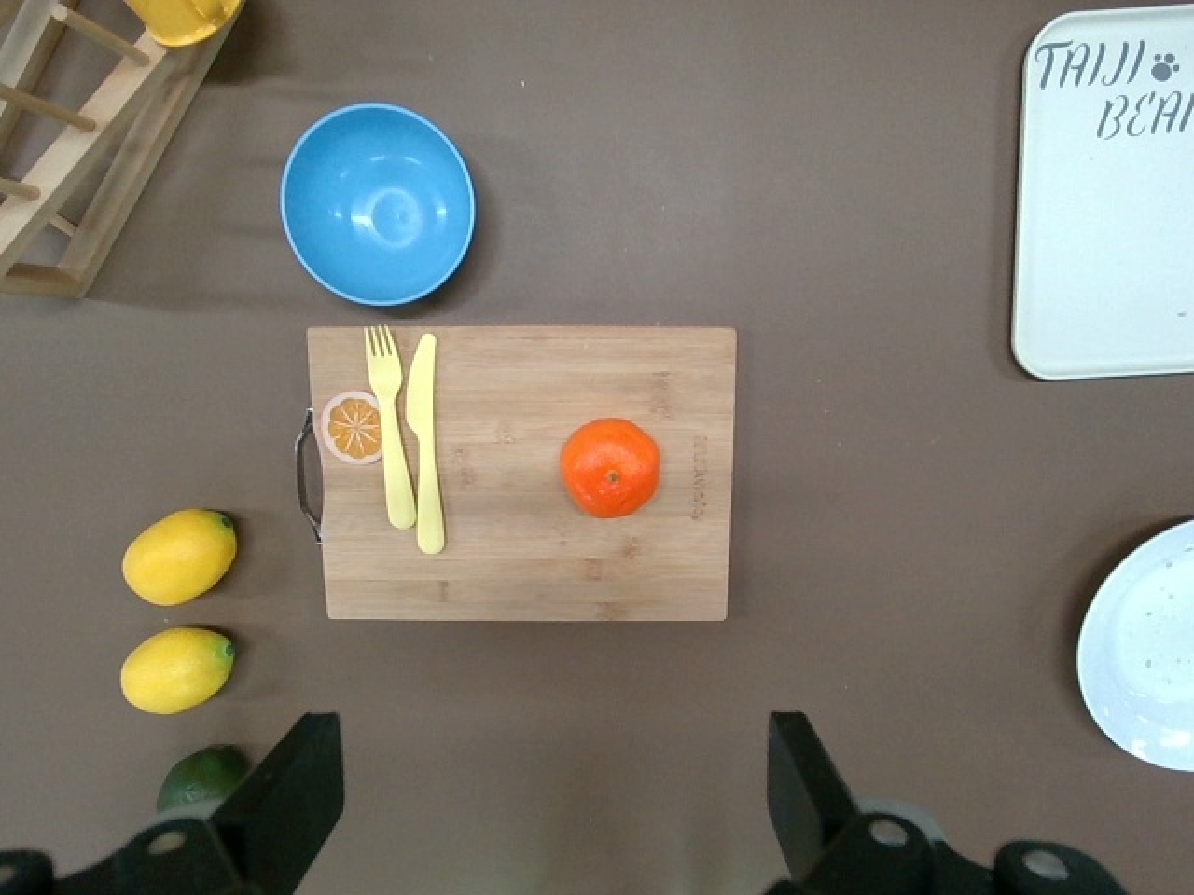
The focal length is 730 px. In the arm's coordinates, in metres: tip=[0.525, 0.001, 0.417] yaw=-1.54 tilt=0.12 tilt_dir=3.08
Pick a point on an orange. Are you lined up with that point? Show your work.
Orange: pixel (607, 457)
Where the gripper would land: (594, 436)
Offset right in the picture ~ 0.010 m
Offset up in the picture ~ -0.013 m
Picture right, in the arm's axes = (cos(yaw), sin(yaw)) = (cos(-1.54), sin(-1.54)) = (0.031, -1.000)
Picture up, in the arm's axes = (-sin(yaw), cos(yaw)) = (1.000, 0.031)
Move = offset right * picture right + offset up * picture up = 0.010 * (0.031, -1.000) + (-0.013) * (1.000, 0.031) = (-0.013, -0.010) m
Target = tip + move = (0.525, 0.001) + (-0.013, -0.010) = (0.512, -0.009) m
Distance to move = sqrt((-0.013)**2 + (-0.010)**2) = 0.016 m
Lined up (within 0.02 m)? 0.016 < 0.02, so yes
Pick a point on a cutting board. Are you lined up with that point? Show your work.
Cutting board: pixel (525, 558)
Where the gripper would land: (594, 436)
Offset right in the picture ~ -0.058 m
Offset up in the picture ~ -0.107 m
Picture right, in the arm's axes = (cos(yaw), sin(yaw)) = (cos(-1.54), sin(-1.54)) = (0.031, -1.000)
Picture up, in the arm's axes = (-sin(yaw), cos(yaw)) = (1.000, 0.031)
Move = offset right * picture right + offset up * picture up = -0.058 * (0.031, -1.000) + (-0.107) * (1.000, 0.031) = (-0.109, 0.055) m
Target = tip + move = (0.525, 0.001) + (-0.109, 0.055) = (0.416, 0.056) m
Distance to move = sqrt((-0.109)**2 + 0.055**2) = 0.122 m
Lined up (within 0.02 m)? 0.122 >= 0.02, so no
